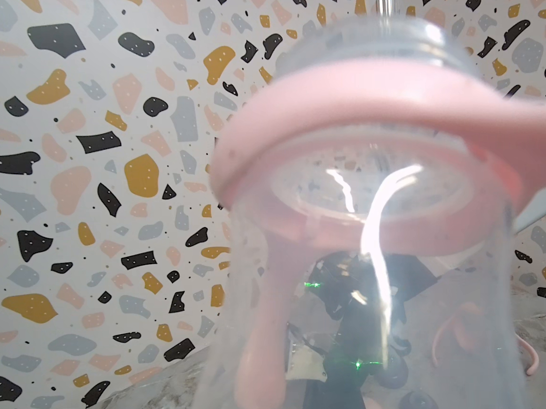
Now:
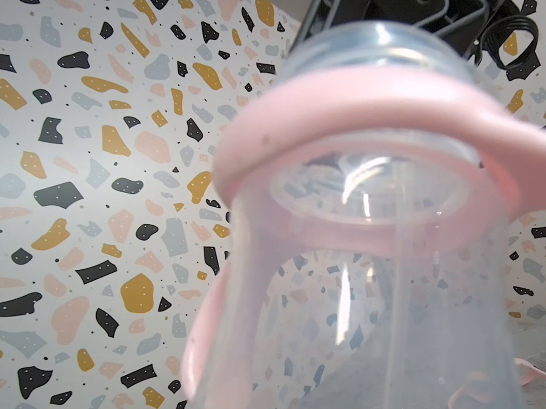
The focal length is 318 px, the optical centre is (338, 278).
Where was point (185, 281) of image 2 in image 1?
[192, 172]
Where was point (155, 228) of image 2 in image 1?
[165, 105]
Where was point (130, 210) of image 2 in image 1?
[138, 77]
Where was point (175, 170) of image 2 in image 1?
[192, 37]
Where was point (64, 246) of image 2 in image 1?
[63, 104]
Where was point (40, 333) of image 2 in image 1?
[40, 197]
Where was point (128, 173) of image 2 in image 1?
[137, 28]
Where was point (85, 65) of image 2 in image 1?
out of view
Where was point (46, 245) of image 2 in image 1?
[43, 99]
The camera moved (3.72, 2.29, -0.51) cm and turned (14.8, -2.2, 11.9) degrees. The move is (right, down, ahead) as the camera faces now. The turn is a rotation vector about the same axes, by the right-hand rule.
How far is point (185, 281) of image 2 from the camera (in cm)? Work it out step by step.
Same point in image 1: (192, 172)
Lens distortion: small, but non-square pixels can throw off triangulation
Depth by eye ~ 61.2 cm
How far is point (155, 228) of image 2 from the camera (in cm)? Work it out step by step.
Same point in image 1: (165, 105)
Lens distortion: small, but non-square pixels can throw off triangulation
Depth by eye ~ 58.1 cm
